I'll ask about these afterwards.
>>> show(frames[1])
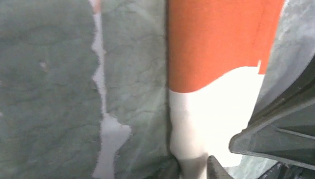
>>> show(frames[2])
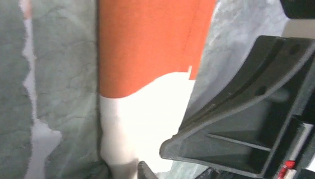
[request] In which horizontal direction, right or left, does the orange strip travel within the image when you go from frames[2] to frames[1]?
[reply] right
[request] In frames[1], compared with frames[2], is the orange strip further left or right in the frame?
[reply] right
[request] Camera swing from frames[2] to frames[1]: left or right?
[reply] left
